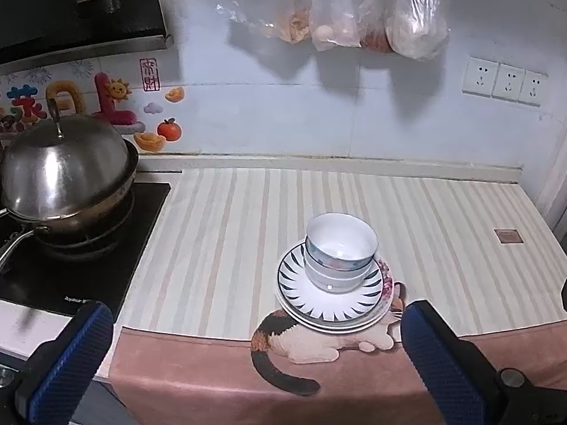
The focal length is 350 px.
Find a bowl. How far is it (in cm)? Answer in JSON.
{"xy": [340, 241], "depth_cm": 60.2}
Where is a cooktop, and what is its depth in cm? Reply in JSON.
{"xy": [33, 280], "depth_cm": 62.6}
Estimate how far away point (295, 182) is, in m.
0.868
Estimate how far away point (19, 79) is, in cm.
78.0
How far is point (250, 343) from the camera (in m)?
0.540
